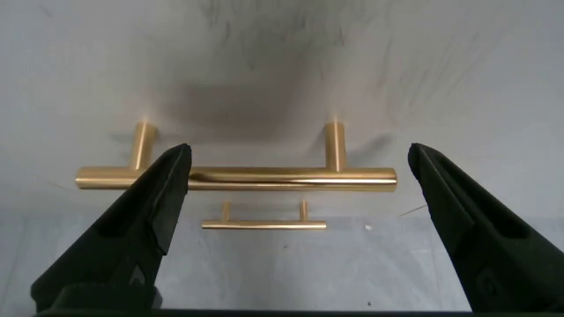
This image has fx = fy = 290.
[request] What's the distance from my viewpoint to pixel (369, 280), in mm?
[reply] ~506 millimetres
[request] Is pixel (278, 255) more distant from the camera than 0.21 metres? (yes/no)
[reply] Yes
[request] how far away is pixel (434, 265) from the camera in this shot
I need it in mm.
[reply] ~511 millimetres
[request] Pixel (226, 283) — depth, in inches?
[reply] ~20.2 inches
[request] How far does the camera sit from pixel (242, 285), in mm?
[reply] ~512 millimetres
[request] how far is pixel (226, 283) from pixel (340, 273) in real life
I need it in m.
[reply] ~0.203 metres
